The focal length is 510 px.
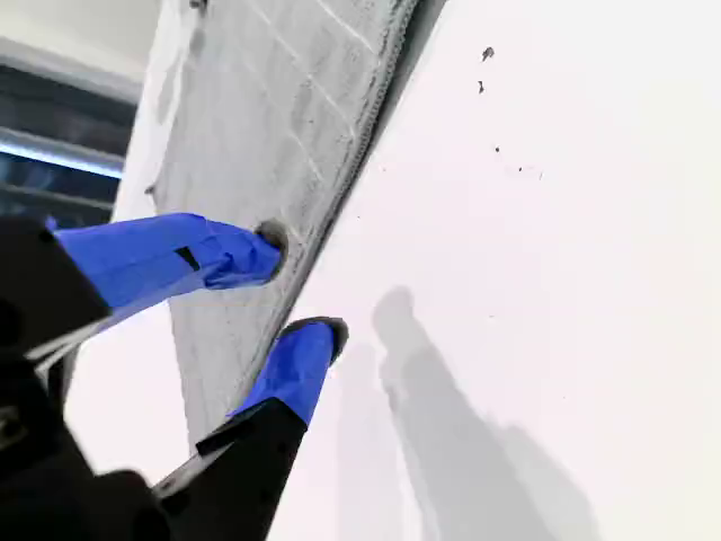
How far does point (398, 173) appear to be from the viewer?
0.507 feet

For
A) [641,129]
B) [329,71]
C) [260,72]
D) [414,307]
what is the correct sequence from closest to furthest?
[641,129] < [414,307] < [329,71] < [260,72]

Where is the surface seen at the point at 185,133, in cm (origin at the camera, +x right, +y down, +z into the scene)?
(-14.3, -10.8, 40.7)

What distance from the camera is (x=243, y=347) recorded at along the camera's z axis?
0.227 m

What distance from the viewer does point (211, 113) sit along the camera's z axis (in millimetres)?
346

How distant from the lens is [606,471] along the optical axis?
89mm

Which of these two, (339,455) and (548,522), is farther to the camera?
(339,455)

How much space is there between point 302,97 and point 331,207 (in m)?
0.061

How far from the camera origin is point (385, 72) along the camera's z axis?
16.0cm

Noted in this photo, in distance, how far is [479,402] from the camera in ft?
0.376

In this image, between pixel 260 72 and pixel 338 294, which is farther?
pixel 260 72

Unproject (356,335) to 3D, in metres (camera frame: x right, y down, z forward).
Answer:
(-0.003, 0.020, 0.159)

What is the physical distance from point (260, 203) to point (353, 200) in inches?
3.23

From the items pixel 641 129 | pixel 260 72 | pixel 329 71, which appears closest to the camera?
pixel 641 129

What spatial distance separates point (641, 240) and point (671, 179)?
0.011 meters

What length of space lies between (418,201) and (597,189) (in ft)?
0.178

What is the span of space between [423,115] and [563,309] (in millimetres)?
75

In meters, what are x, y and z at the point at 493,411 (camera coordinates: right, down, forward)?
(0.028, 0.031, 0.111)

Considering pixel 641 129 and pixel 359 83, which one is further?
pixel 359 83

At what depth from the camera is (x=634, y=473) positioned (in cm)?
8.5

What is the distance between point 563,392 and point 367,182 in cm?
9.5

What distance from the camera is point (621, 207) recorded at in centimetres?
9.4

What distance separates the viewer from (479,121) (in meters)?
0.129
